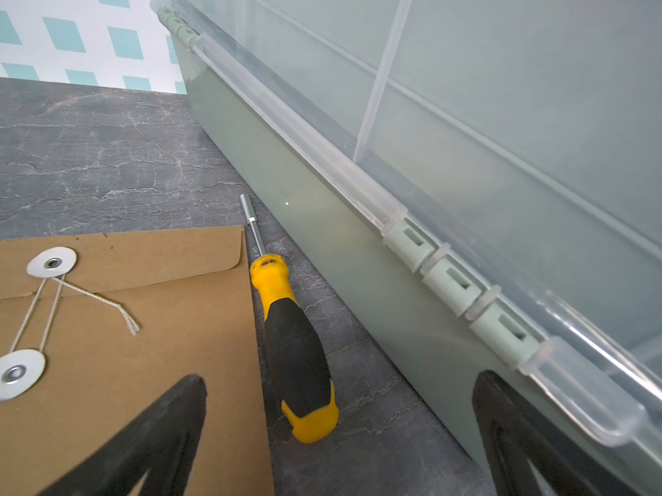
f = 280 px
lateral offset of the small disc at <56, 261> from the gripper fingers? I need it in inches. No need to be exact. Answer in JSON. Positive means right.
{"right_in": -8}
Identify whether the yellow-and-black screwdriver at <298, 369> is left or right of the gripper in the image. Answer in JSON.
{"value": "left"}
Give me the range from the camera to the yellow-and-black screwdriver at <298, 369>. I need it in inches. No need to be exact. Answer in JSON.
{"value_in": 6}
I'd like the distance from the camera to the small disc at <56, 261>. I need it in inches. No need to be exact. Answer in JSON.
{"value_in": 7}
